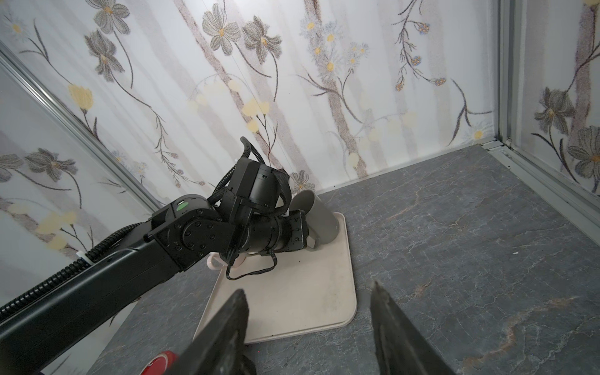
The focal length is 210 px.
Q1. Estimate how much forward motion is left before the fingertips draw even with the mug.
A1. 0.331 meters

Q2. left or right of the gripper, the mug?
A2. right

